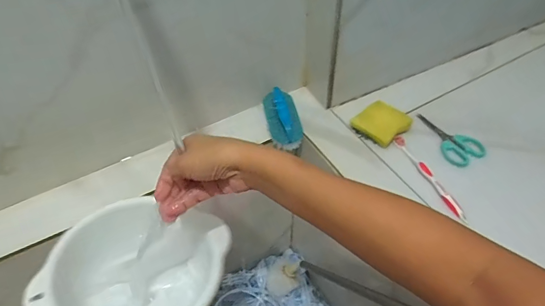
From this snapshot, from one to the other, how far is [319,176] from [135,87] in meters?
0.338

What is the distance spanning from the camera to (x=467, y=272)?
273 millimetres

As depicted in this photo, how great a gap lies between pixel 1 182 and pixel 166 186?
0.281 meters

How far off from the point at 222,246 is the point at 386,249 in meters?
0.245

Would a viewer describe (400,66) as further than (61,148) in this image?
Yes

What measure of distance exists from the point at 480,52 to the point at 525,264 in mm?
567

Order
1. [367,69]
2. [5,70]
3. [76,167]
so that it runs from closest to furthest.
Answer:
[5,70] < [76,167] < [367,69]

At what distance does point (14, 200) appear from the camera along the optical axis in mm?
549

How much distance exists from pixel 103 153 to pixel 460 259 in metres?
0.501

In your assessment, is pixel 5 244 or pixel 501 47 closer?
pixel 5 244

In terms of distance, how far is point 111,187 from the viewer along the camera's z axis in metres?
0.547

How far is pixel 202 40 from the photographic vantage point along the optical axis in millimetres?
533

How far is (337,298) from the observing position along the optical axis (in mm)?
835

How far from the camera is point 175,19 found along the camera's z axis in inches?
19.81

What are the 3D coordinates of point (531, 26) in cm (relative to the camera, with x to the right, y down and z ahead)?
(52.2, -25.5, 75.3)

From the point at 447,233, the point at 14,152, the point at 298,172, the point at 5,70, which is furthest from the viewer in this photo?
the point at 14,152

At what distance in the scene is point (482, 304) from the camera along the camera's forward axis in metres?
0.262

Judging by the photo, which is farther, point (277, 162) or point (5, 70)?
point (5, 70)

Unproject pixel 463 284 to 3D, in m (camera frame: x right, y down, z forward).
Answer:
(0.139, 0.096, 0.272)

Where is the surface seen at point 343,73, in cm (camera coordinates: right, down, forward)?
(11.8, -13.2, 62.2)

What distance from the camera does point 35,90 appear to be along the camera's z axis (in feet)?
1.549

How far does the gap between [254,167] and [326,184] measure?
0.227 feet

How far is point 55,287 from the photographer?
0.421 meters
